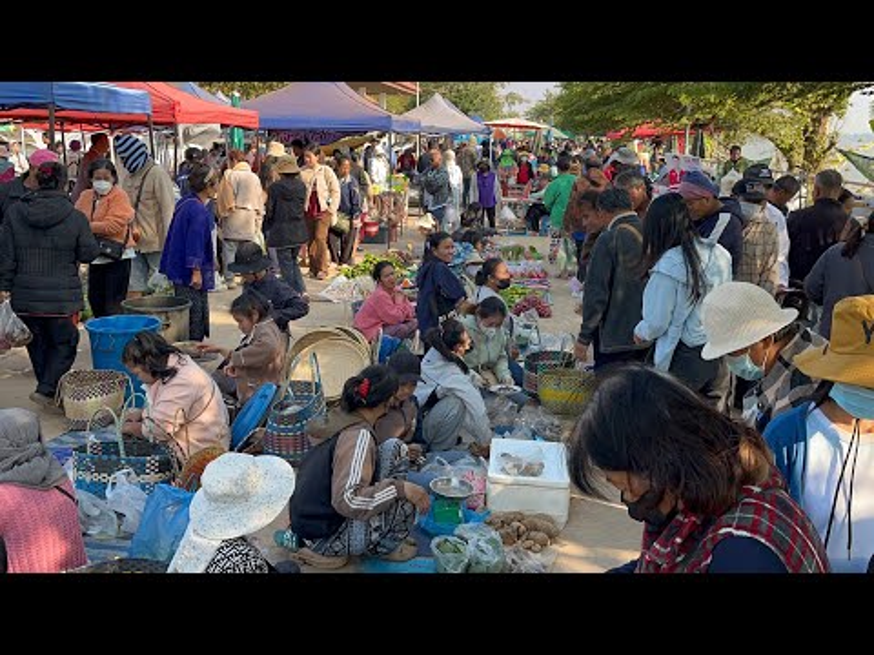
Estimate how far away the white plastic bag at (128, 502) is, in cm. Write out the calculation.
Endpoints: (110, 476), (136, 531)
Physical span ≈ 34.0 cm
Apparent span = √((136 - 110)² + (531 - 476)²) = 61 px
Focal length ≈ 830 px
Distance from the camera = focal length × physical span / apparent span = 830 × 34.0 / 61 = 462.6 cm
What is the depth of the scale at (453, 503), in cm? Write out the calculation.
Endpoints: (450, 476), (450, 524)
Physical span ≈ 28.2 cm
Apparent span = 524 - 476 = 48 px
Distance from the camera = focal length × physical span / apparent span = 830 × 28.2 / 48 = 487.6 cm
